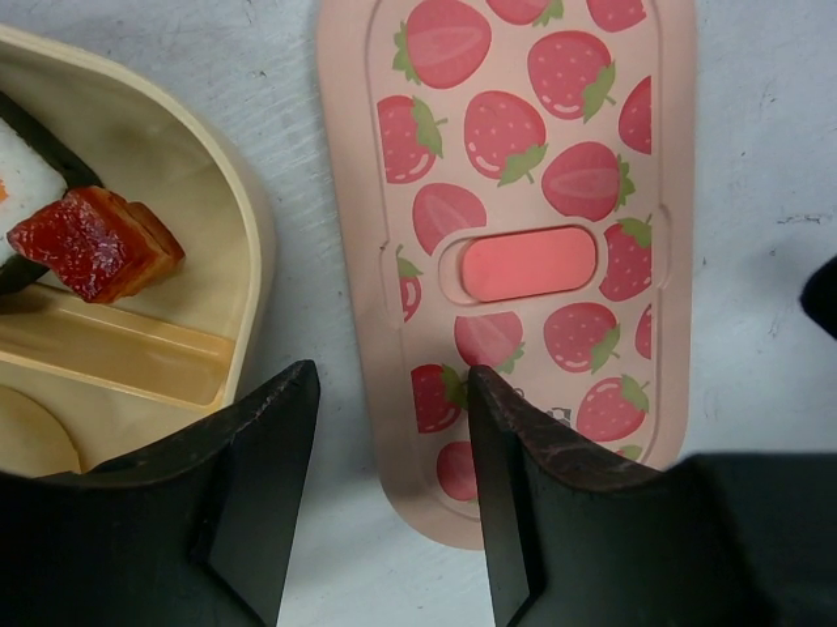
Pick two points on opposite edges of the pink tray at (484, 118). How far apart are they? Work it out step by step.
Actual span ~ 10.3 cm
Edges: (349, 274), (689, 274)
Apparent span = 689 - 349 = 340 px
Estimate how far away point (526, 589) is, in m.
0.07
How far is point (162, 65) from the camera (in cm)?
13.0
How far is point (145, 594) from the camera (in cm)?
6.1
